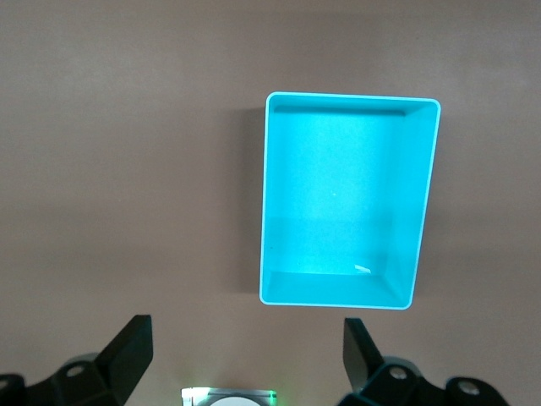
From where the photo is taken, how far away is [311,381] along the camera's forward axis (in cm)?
67.0

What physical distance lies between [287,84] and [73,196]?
0.44 meters

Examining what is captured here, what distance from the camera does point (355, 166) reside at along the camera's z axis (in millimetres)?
576

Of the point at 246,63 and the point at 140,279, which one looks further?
the point at 140,279

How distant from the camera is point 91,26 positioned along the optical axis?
0.53 meters

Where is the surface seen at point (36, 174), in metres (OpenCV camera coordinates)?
(-0.426, -0.054, 0.586)

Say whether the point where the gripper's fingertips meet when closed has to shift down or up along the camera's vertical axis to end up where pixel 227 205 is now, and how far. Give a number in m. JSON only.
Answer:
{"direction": "up", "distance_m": 0.057}

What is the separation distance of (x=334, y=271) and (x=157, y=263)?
33.5 cm

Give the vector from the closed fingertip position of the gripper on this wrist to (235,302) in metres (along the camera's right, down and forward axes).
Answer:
(-0.061, 0.130, 0.471)

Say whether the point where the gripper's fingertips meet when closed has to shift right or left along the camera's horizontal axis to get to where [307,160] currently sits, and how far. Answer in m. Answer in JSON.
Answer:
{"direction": "right", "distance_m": 0.072}

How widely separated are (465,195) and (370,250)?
196 mm

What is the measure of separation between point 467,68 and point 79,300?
825 mm

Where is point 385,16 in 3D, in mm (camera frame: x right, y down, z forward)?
(183, -305, 526)

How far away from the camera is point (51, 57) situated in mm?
543

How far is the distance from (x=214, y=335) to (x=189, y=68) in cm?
50.1

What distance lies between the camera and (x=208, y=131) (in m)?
0.57

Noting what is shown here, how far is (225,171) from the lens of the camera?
1.908 feet

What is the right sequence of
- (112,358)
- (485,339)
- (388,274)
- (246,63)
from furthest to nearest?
(485,339)
(388,274)
(246,63)
(112,358)

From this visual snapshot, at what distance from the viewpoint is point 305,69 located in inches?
21.44

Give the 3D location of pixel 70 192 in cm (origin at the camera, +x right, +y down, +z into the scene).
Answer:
(-36.8, -2.2, 59.2)

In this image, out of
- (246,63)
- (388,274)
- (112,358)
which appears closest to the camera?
(112,358)

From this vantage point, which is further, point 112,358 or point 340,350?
point 340,350

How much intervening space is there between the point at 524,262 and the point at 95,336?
849 mm

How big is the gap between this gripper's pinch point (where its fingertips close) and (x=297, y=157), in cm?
43.8

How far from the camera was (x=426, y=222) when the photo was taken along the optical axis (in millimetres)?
596

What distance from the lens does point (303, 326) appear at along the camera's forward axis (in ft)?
2.11
